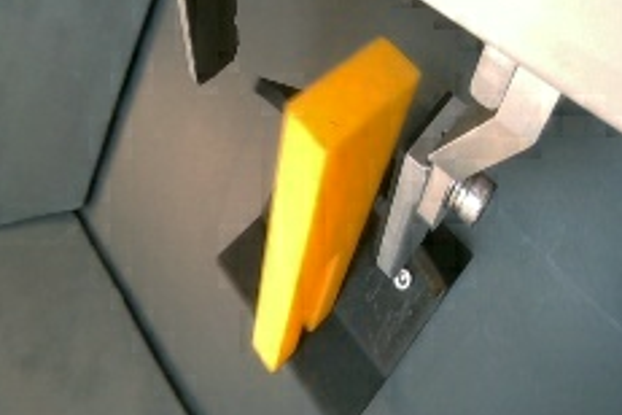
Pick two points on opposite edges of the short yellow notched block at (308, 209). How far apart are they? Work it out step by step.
Actual size ≈ 14.9 cm
Edge pixels: (256, 346), (371, 44)
Apparent size = √((371 − 256)² + (346 − 44)²) = 323 px
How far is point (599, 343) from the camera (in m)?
0.209
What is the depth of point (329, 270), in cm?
22.4
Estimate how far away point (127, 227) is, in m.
0.395
